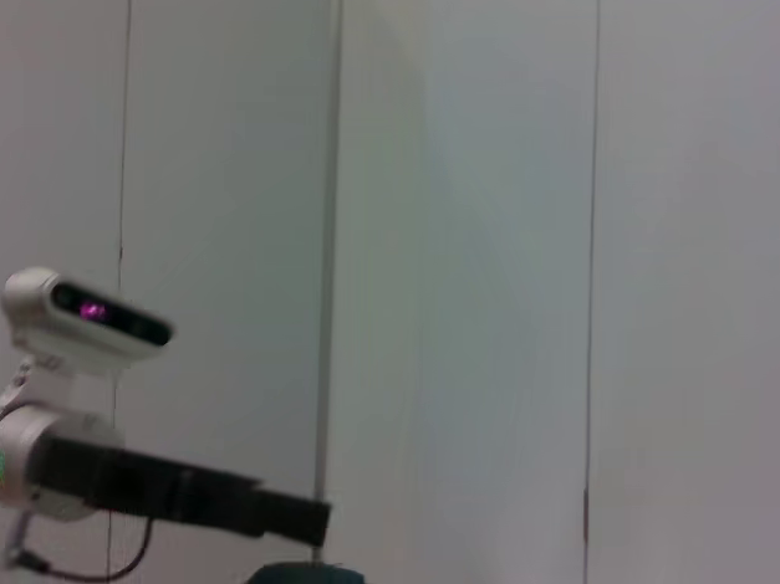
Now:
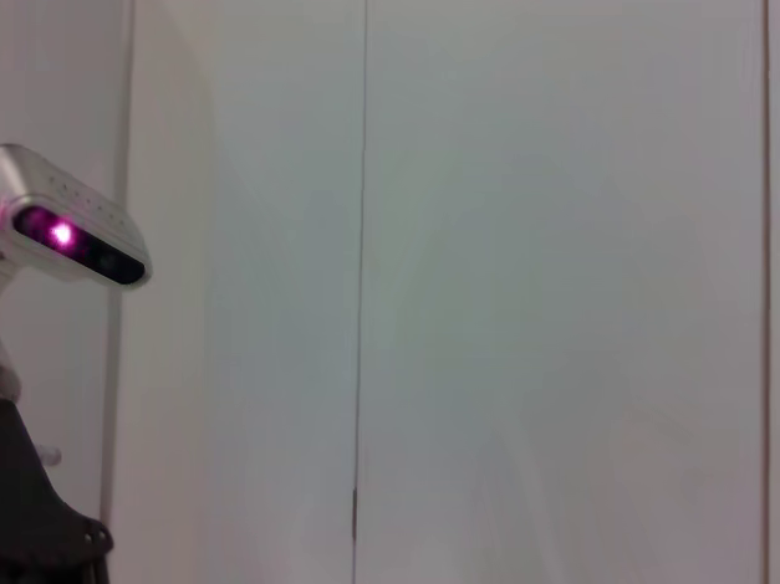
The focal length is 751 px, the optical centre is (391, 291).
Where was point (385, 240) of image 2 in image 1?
[626, 224]
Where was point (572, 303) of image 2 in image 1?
out of view
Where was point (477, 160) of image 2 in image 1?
[746, 133]
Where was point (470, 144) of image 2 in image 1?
[738, 115]
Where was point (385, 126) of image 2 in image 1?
[628, 99]
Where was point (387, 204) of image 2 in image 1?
[630, 184]
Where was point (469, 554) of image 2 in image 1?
[728, 571]
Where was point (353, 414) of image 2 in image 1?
[586, 408]
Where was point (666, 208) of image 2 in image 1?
out of view
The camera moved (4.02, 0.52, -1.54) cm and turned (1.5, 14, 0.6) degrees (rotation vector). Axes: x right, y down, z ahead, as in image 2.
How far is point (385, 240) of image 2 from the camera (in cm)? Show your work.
Match in image 1: (626, 224)
Lens distortion: small
Without the rotation = (626, 224) rotated by (-1.5, -14, -0.6) degrees = (434, 245)
Disparity in x = 434 - 385 = 49 px
Pixels from centre = 434 - 391 = 43 px
Depth = (focal length * move right - pixels from centre * move ahead) / disparity = (751 * 4.02 - 43 * (-1.54)) / 49 = (3019.02 - (-66.22)) / 49 = 3085.24 / 49 = 63.0 cm
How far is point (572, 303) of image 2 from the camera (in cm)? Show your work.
Match in image 1: out of view, so can't triangulate
Estimated depth ~ 47.9 cm
